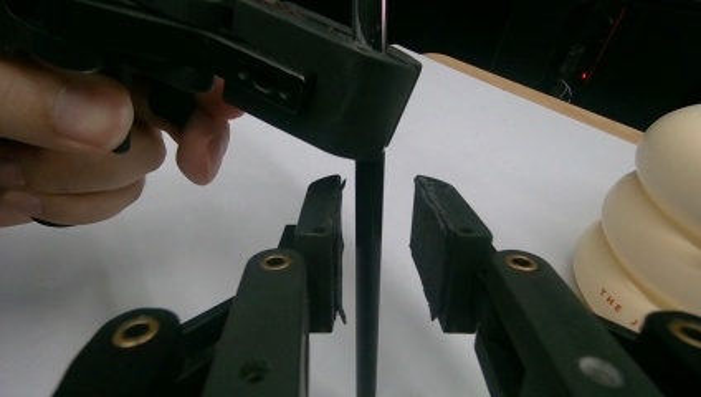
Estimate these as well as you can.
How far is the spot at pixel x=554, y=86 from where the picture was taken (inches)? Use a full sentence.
The image puts the spot at pixel x=554, y=86 at a depth of 67.8 inches.
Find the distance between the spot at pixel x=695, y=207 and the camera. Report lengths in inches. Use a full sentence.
From where the picture was taken, the spot at pixel x=695, y=207 is about 5.1 inches away.
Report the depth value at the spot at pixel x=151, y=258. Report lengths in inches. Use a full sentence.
Relative to the camera, the spot at pixel x=151, y=258 sits at a depth of 7.7 inches.
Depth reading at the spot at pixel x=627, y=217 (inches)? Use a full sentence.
As far as I can tell, the spot at pixel x=627, y=217 is 6.3 inches from the camera.
